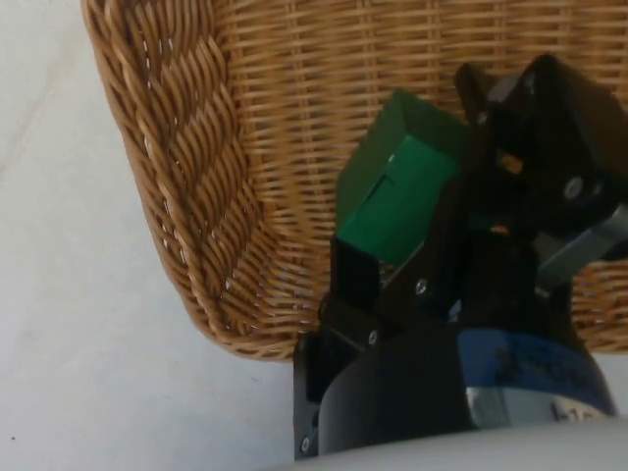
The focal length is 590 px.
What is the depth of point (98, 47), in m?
0.199
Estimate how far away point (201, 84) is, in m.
0.239
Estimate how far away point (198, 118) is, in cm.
24.2
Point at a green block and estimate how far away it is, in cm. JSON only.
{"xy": [395, 191], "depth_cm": 21.8}
